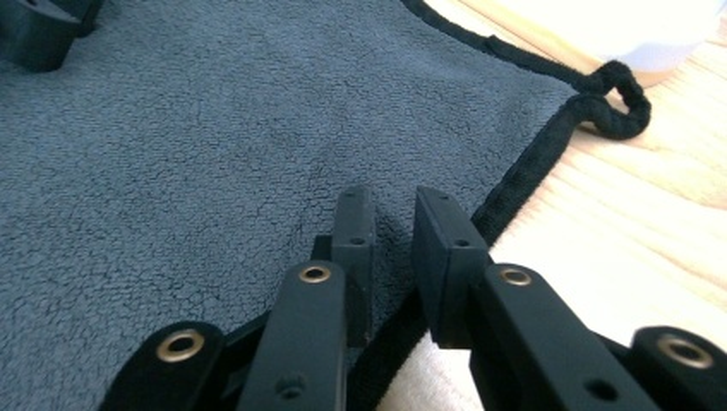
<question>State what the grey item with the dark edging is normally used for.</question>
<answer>It looks like a cleaning cloth or towel, normally used for wiping or drying things.</answer>
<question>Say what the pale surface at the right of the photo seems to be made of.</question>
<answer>It seems to be made of light-coloured wood or a wood-look material.</answer>
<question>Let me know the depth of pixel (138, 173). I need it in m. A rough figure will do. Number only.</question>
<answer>0.10</answer>
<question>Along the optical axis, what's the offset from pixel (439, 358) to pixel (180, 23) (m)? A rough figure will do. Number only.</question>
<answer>0.04</answer>
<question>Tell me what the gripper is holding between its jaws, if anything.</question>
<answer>Nothing; the jaws are open.</answer>
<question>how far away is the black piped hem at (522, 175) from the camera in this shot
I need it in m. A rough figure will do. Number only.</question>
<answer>0.10</answer>
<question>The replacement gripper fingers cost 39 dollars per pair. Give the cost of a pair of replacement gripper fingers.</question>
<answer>39 dollars</answer>
